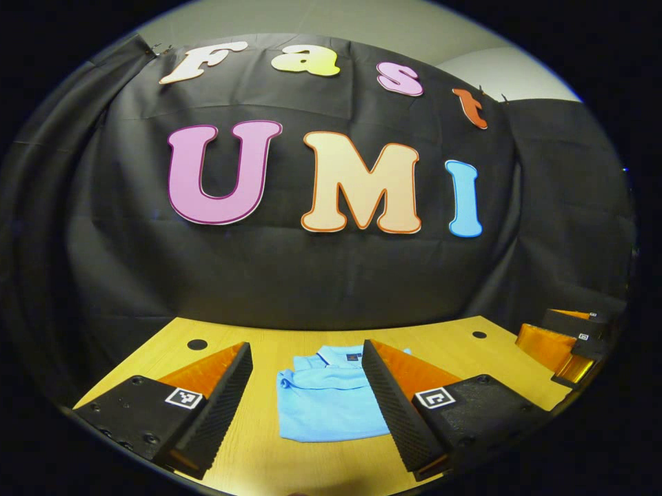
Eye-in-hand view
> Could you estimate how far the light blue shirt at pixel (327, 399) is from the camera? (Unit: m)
0.293
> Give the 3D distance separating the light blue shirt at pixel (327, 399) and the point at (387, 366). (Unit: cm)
29.3
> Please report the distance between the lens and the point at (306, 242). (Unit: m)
0.519
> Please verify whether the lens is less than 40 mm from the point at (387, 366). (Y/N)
N.
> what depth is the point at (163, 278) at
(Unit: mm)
456
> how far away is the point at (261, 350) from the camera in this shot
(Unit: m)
0.432
